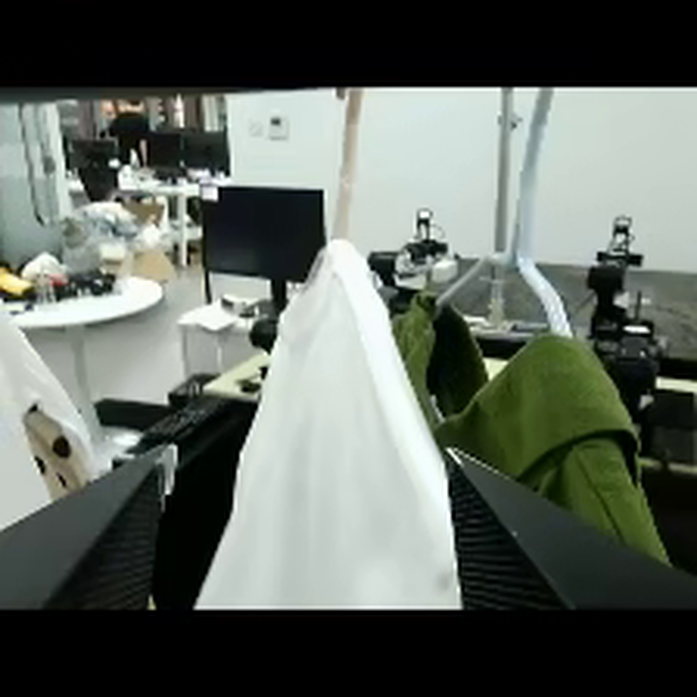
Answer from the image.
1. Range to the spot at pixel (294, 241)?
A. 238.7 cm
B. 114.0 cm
A
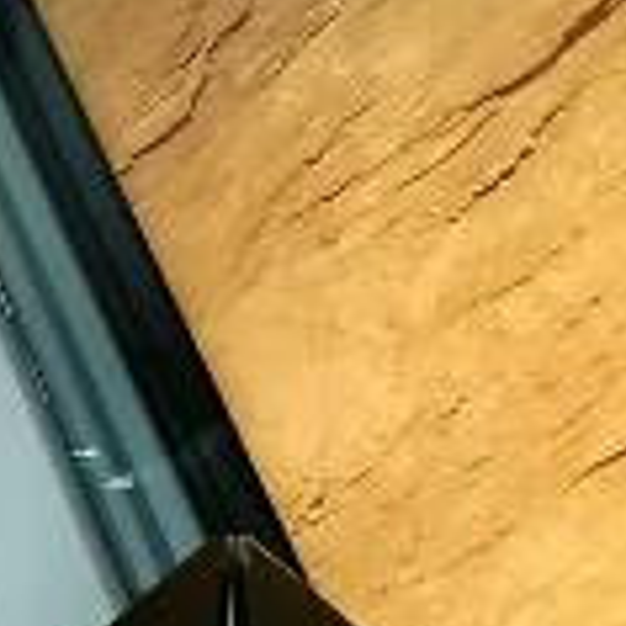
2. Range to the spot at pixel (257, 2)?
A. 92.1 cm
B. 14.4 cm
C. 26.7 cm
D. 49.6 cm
D
